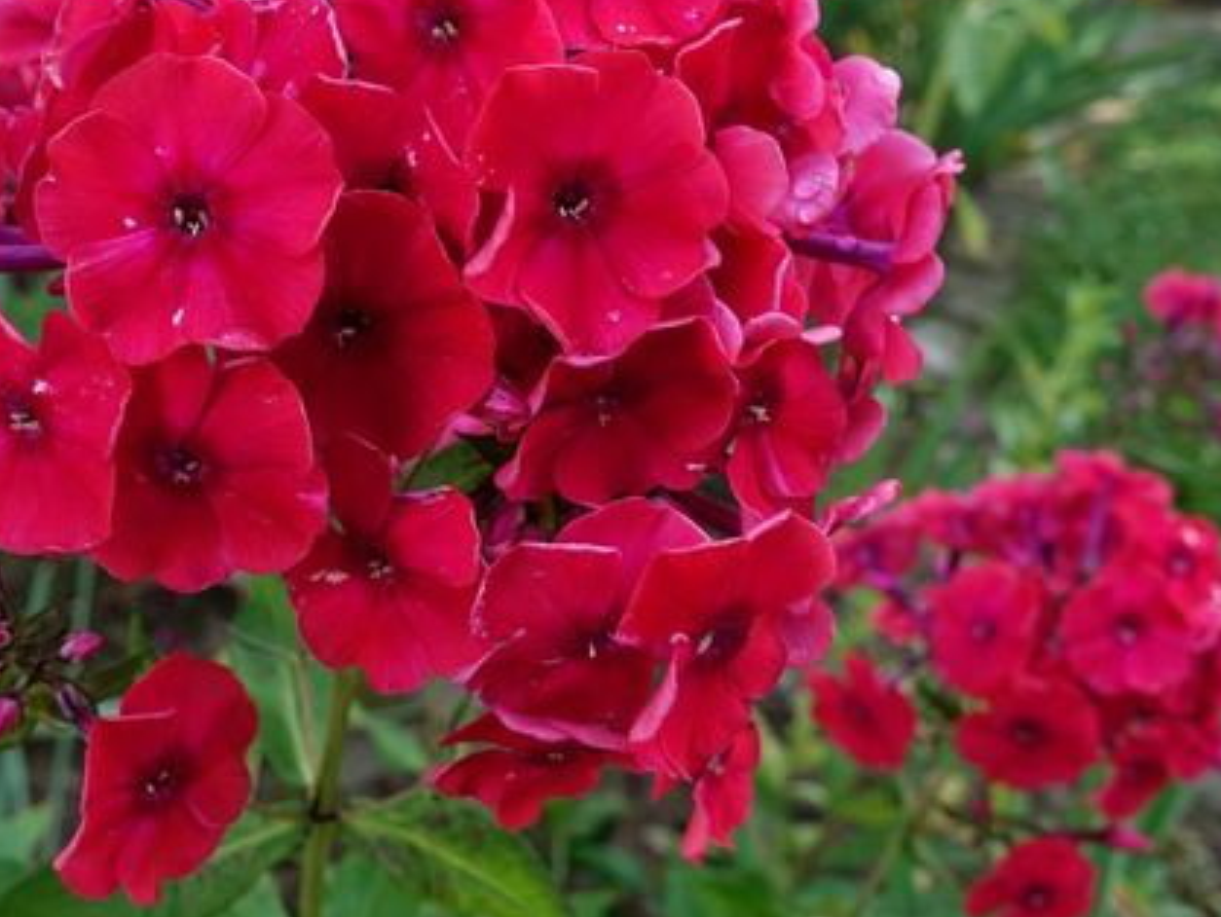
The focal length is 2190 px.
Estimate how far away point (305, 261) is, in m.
0.206
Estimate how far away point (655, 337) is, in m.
0.216
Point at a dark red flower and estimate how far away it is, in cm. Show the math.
Position in the image: (188, 211)
Edges: (182, 59), (197, 346)
Size in pixels = √((197 - 182)² + (346 - 59)²) = 287 px
True size ≈ 2.7 cm
Distance from the camera = focal length × true size / size in pixels = 2190 × 2.7 / 287 = 20.6 cm
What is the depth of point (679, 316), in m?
0.212
